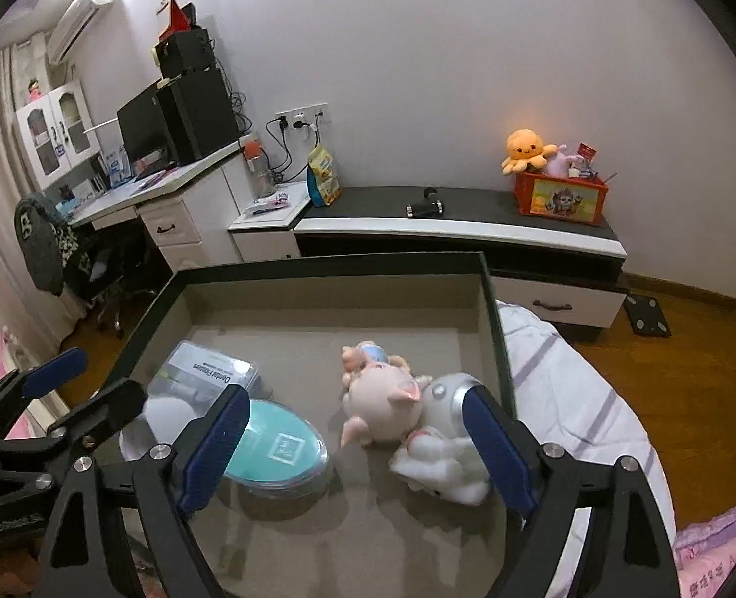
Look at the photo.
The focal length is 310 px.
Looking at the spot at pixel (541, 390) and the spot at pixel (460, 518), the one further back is the spot at pixel (541, 390).
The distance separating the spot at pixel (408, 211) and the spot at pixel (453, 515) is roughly 941 millimeters.
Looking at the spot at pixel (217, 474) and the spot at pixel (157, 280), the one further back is the spot at pixel (157, 280).
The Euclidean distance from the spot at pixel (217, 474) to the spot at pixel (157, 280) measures 2071 millimeters.
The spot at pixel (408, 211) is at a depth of 977 millimeters.
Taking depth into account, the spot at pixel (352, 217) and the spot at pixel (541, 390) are 951 millimeters apart.
